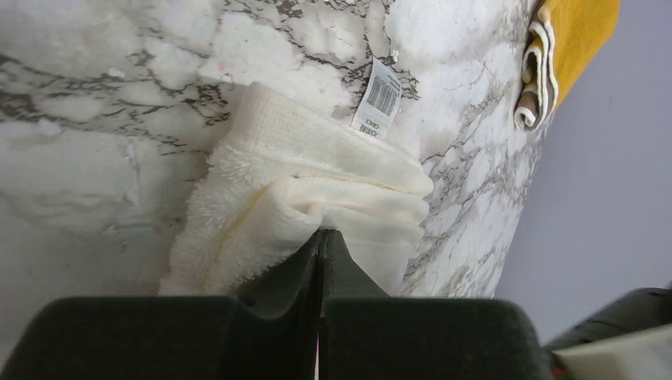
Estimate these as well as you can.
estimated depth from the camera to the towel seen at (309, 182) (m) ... 0.126
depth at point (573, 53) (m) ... 0.353
